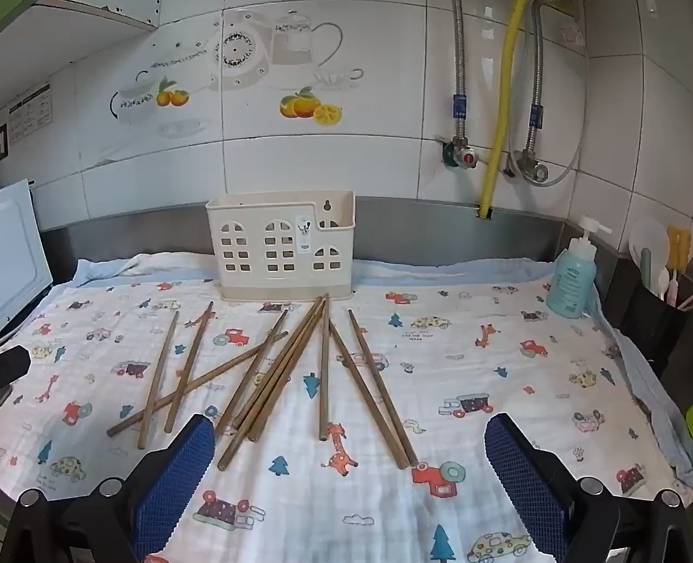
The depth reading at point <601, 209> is 0.464 meters.
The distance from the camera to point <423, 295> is 0.487 meters.
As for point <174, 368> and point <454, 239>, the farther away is point <454, 239>.
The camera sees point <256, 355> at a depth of 0.361 meters.
